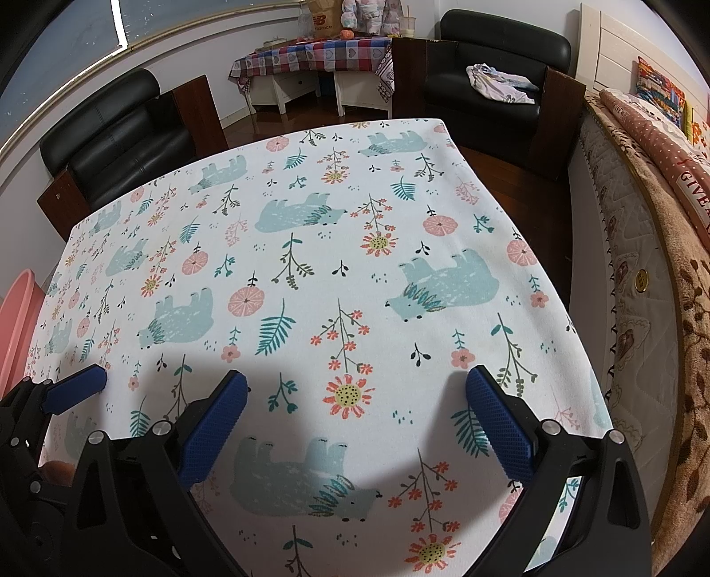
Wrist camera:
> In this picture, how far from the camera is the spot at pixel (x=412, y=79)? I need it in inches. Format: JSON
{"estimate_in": 39.1}
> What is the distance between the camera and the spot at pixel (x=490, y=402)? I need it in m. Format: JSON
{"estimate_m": 0.085}
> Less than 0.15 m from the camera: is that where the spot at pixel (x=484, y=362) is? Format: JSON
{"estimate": true}
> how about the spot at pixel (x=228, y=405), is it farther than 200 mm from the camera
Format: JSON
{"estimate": false}
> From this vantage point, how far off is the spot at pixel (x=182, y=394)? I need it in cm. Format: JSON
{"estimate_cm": 11.9}
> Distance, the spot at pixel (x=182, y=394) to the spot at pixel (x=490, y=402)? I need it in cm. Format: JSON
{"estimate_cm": 14.7}
